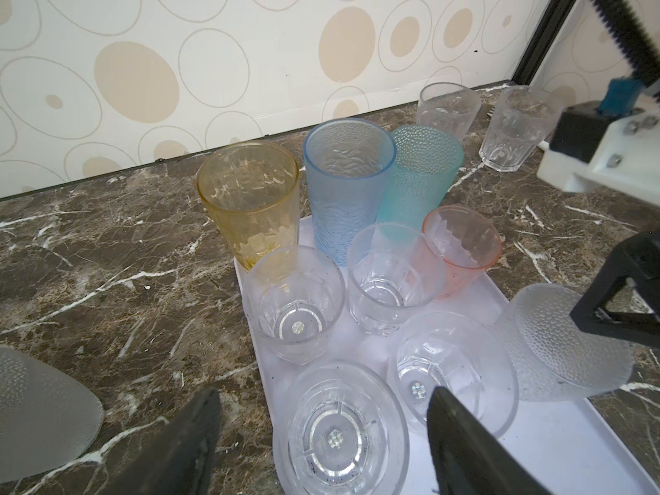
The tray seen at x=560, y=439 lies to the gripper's right.
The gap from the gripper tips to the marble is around 0.386 m.
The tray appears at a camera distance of 0.243 m.
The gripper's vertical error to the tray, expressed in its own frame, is 0.161 m down.
